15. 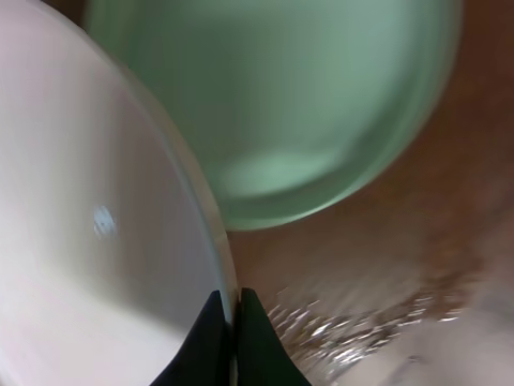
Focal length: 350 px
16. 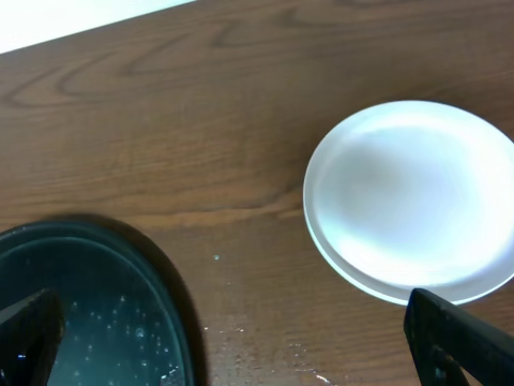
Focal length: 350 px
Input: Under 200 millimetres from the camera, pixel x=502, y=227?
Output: No.
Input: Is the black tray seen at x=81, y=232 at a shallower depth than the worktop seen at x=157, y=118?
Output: Yes.
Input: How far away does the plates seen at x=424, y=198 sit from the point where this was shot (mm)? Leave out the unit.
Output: 332
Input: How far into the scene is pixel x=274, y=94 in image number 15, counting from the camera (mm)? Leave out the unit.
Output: 193
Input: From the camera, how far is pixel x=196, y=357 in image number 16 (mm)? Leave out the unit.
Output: 314
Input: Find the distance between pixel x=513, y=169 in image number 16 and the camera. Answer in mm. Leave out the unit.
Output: 317
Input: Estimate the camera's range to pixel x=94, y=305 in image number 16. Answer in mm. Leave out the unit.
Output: 343
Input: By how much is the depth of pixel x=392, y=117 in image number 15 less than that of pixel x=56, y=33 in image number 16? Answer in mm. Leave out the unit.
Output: 329
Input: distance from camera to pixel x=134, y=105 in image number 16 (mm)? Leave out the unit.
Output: 442
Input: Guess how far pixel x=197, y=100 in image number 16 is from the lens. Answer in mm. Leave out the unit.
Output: 428
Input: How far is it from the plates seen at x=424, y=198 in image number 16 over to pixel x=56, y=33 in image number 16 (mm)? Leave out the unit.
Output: 558
